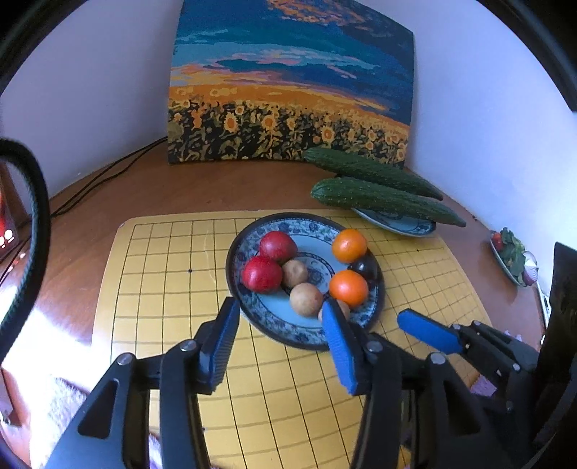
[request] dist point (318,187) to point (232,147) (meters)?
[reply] I get 0.178 meters.
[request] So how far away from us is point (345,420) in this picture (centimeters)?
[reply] Point (345,420) sits about 12.0 centimeters away.
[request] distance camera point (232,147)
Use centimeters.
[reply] I'd estimate 32.6 centimeters.
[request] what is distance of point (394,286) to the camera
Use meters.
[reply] Close to 0.213 meters.
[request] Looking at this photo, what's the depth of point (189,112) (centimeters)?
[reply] Roughly 27.6 centimeters.
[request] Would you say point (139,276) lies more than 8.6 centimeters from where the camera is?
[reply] Yes
